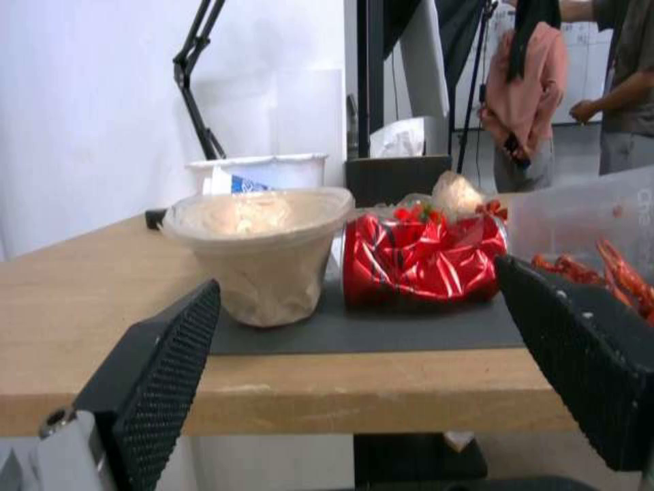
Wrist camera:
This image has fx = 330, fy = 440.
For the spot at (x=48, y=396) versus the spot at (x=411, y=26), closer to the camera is the spot at (x=48, y=396).
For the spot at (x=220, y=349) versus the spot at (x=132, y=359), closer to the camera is the spot at (x=132, y=359).
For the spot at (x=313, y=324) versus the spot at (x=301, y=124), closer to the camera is the spot at (x=313, y=324).
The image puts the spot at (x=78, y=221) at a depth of eighty-five centimetres.
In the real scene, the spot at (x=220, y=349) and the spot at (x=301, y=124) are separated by fifty-nine centimetres, point to point.
